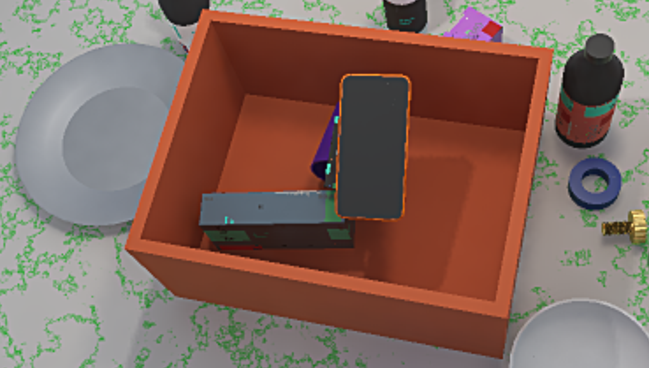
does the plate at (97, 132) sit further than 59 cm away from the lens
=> Yes
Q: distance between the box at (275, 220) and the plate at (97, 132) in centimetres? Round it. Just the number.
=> 33
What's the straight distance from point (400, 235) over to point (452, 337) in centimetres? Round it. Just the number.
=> 16
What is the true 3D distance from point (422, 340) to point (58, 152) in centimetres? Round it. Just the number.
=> 55
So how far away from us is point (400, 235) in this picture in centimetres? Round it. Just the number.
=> 106
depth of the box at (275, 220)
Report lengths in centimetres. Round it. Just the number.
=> 100
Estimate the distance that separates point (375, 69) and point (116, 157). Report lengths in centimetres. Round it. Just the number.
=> 37
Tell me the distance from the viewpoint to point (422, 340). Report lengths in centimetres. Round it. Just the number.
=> 99
